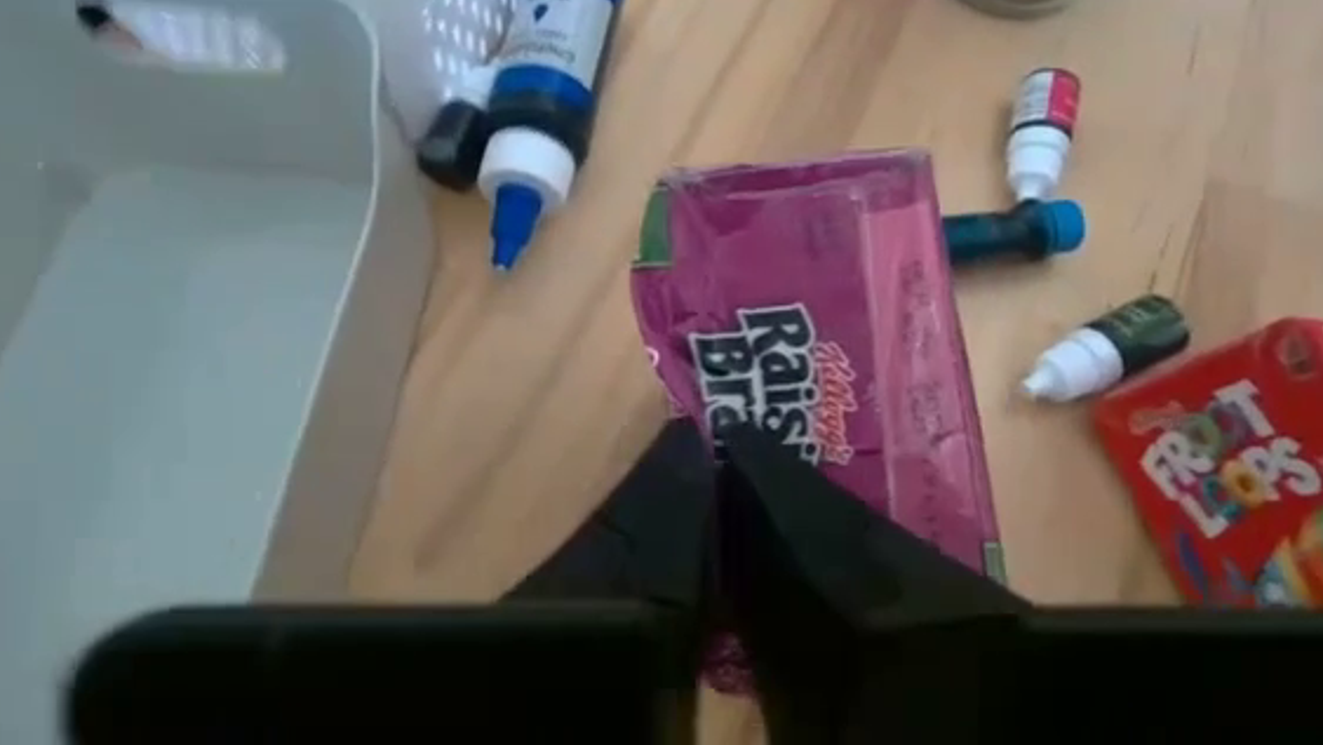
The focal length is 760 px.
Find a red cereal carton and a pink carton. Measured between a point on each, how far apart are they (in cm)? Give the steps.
Red cereal carton: at (1246, 440), depth: about 16.7 cm
Pink carton: at (793, 285), depth: about 10.6 cm
Offset across the image: about 11.7 cm
Depth offset = 16.7 - 10.6 = 6.1 cm
Distance = sqrt(offset across the image^2 + depth offset^2) = sqrt(11.7^2 + 6.1^2) = 13.2 cm
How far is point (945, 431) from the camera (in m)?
0.10
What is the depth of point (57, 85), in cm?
21.5
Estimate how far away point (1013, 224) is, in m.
0.22
